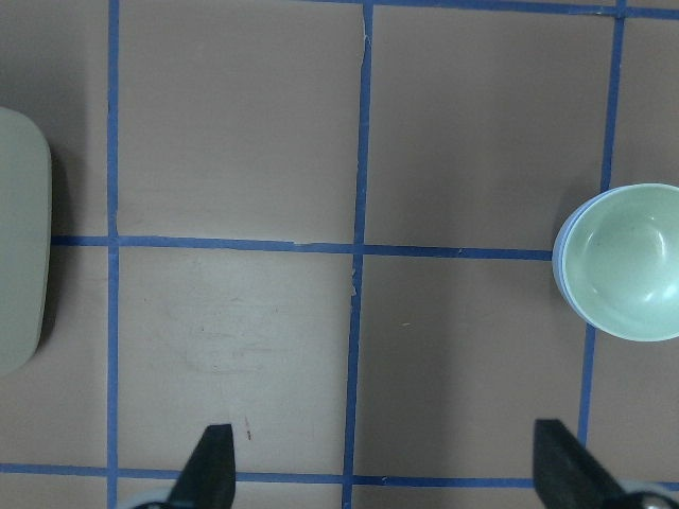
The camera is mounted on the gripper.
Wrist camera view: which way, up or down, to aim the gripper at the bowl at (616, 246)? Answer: Up
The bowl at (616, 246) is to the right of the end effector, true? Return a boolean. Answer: True
